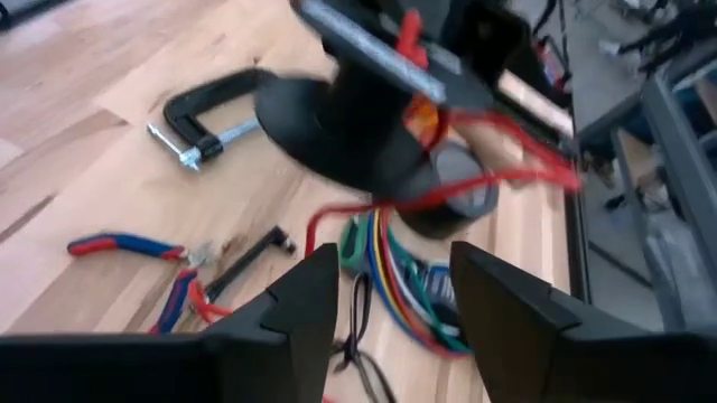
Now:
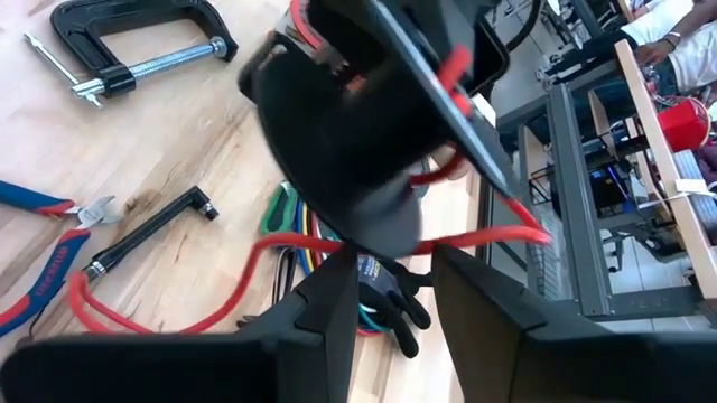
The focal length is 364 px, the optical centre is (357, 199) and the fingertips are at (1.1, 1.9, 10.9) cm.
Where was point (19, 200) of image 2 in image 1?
[147, 248]
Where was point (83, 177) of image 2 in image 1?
[190, 227]
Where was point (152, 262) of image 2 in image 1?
[248, 290]
